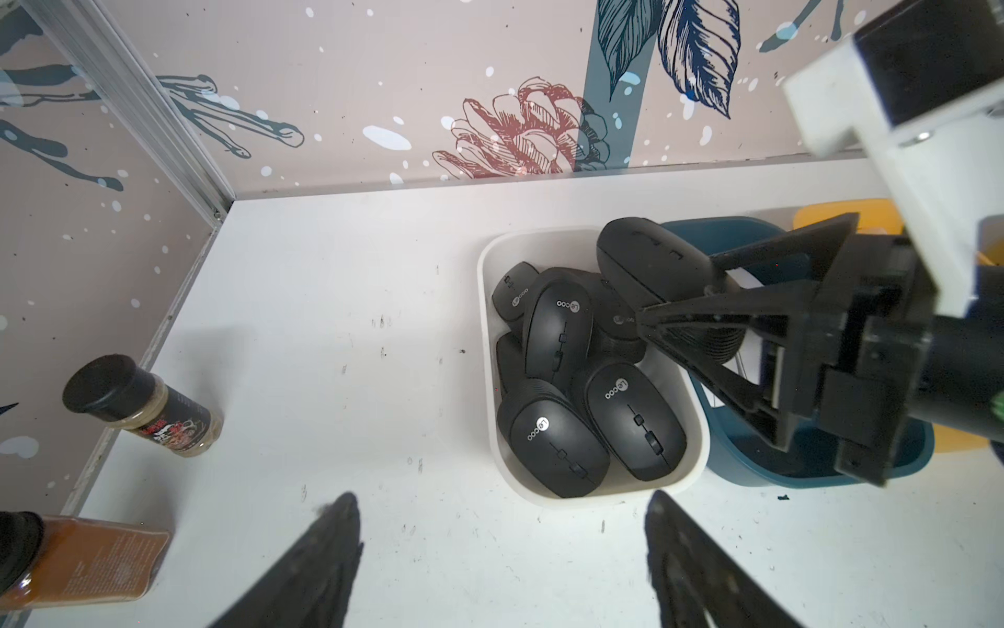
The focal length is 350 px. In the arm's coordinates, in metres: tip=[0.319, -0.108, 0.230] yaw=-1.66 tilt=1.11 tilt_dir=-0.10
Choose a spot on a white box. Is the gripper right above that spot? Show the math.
White box: at (485, 326)
Spot straight below the gripper: (499, 559)
Gap right in the image: about -0.011 m
Gap up in the image: about 0.156 m
Image right, in the arm's axes = (cos(yaw), sin(yaw)) = (cos(-1.66), sin(-1.66)) = (-0.089, -0.996)
Image up, in the arm's axes = (-sin(yaw), cos(yaw)) = (0.996, -0.089)
Move = gap right * image right + gap up * image up = -0.011 * (-0.089, -0.996) + 0.156 * (0.996, -0.089) = (0.156, -0.003) m
Target = tip + move = (0.319, -0.108) + (0.156, -0.003) = (0.475, -0.111) m
Length of the move = sqrt(0.156^2 + (-0.003)^2) = 0.156 m
Lined up (within 0.02 m)? 0.156 >= 0.02, so no
